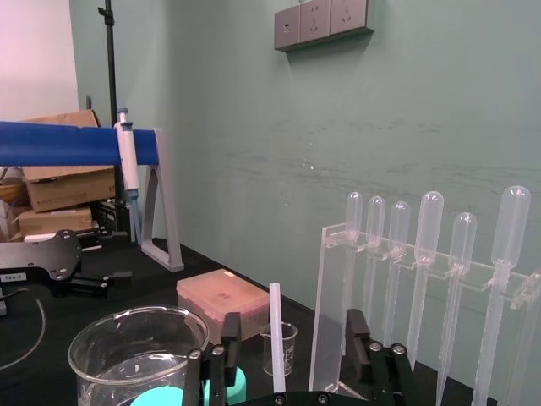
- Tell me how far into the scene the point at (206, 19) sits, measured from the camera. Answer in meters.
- around 1.076 m
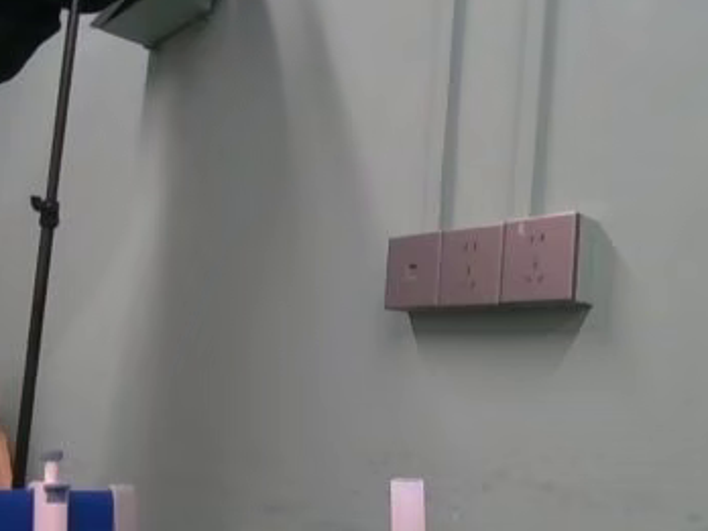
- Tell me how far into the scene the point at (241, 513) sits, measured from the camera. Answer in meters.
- around 1.167 m
